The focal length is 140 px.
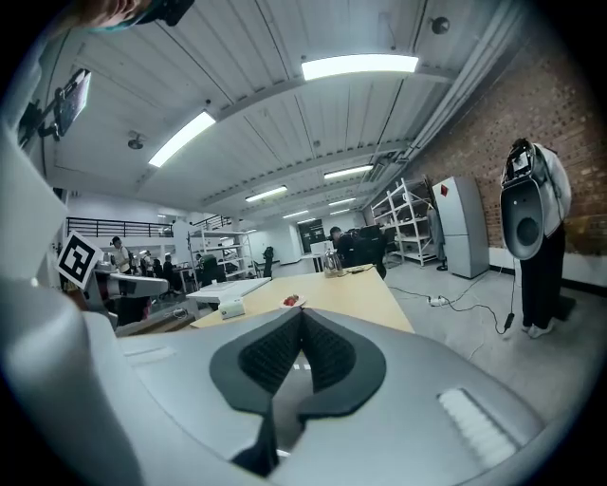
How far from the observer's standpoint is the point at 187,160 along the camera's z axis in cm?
194.0

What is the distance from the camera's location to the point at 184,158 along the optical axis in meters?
1.850

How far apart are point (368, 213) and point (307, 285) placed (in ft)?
16.221

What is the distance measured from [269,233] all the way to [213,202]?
244.7 centimetres

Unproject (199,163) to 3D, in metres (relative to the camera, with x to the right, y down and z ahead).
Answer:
(-1.955, -1.384, 2.154)

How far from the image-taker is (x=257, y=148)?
2276 mm

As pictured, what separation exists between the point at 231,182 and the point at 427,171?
15.059 feet

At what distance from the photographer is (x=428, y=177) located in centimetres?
248.6

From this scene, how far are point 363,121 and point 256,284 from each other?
297.4 cm

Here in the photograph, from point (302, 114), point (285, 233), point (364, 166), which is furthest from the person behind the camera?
point (285, 233)

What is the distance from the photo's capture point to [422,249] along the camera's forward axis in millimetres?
2645

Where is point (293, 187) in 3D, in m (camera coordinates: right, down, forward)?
(-0.339, -1.587, 4.373)

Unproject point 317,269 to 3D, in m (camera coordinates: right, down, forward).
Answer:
(0.300, 0.726, 3.260)

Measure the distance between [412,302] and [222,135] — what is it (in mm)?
3602

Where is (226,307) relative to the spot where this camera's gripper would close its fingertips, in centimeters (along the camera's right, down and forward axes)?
(-40.3, 31.2, 55.0)

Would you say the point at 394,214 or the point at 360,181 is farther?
the point at 360,181

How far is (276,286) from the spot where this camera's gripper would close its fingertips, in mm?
1163

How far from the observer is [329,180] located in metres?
4.427

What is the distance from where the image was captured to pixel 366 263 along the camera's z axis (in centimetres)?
173.2

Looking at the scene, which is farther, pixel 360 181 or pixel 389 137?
pixel 360 181

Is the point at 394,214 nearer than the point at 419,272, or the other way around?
the point at 419,272

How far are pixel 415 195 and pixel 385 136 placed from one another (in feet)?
5.582

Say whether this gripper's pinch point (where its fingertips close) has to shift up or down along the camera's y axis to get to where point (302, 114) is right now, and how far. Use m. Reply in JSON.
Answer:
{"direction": "up", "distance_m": 1.858}

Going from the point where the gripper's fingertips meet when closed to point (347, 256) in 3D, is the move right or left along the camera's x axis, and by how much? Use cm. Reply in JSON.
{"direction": "right", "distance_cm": 65.8}

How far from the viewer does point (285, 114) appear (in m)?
1.667

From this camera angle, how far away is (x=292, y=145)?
2.421 metres

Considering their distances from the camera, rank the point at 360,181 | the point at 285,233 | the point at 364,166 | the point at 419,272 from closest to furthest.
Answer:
the point at 419,272, the point at 364,166, the point at 360,181, the point at 285,233
